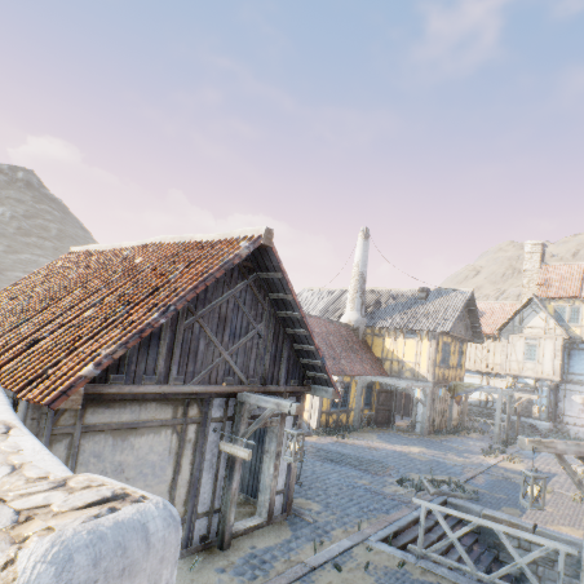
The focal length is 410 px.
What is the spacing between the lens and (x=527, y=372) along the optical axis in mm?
28443

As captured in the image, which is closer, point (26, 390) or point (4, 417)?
point (4, 417)

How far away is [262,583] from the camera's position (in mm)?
6651

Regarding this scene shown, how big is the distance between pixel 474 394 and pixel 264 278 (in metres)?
30.1

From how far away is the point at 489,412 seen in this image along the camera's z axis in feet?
102

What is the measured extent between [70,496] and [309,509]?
31.7ft

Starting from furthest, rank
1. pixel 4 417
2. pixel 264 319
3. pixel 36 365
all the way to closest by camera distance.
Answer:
pixel 264 319
pixel 36 365
pixel 4 417

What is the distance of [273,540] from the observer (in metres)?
8.30

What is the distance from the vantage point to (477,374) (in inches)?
1286

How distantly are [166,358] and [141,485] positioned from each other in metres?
2.11

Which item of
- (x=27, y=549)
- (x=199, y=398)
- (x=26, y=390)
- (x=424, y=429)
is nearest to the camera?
(x=27, y=549)

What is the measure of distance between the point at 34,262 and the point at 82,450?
282 feet

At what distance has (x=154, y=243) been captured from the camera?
9.75 m

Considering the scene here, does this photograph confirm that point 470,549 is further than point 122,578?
Yes

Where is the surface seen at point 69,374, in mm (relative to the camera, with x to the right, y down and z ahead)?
(-2758, 1051, 5395)

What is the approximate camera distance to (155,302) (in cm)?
646

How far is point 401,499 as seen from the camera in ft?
37.6

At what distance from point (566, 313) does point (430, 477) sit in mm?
21440

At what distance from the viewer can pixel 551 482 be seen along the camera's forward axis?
14926 millimetres

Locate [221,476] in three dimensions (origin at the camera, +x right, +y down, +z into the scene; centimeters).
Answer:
(-135, 363, 806)

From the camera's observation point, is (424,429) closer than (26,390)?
No

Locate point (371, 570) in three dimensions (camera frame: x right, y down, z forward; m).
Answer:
(1.51, 5.28, 7.42)

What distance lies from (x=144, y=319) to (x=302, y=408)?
3124 millimetres
